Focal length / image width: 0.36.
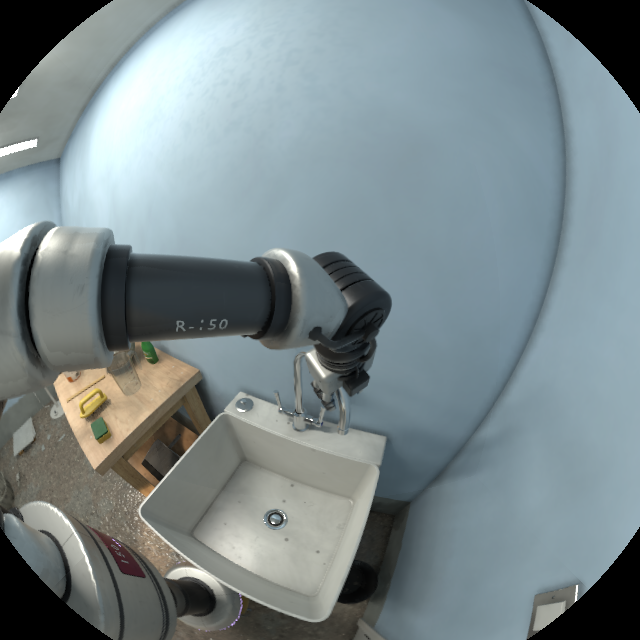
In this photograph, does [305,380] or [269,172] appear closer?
[269,172]

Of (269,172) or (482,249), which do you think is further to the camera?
(269,172)

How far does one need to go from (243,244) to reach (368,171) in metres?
0.34

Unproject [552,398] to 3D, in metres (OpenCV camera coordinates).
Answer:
(0.422, 0.142, 0.244)

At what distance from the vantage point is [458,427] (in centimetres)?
54.5

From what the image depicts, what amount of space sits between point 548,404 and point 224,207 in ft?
2.74

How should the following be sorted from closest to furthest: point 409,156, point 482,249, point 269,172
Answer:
point 409,156 → point 482,249 → point 269,172

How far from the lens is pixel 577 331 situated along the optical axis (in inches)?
8.24

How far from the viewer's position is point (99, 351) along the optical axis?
0.07 metres

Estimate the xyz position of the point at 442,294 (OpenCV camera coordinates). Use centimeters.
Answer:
(24.8, -5.2, 41.8)

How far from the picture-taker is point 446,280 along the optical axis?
1.323 feet

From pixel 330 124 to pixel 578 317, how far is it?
581mm

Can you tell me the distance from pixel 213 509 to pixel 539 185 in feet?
4.41

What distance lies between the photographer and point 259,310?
0.424 feet

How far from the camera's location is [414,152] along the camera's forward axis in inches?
12.44

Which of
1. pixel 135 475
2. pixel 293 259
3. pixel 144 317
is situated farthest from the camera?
pixel 135 475

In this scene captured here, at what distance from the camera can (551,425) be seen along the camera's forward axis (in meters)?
0.22

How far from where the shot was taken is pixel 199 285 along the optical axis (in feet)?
0.34

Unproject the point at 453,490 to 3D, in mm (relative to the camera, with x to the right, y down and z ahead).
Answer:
(425, 543, 500)

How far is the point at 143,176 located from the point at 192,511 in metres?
1.22

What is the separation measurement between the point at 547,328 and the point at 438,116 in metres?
0.46

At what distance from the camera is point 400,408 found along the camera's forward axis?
1.922 feet
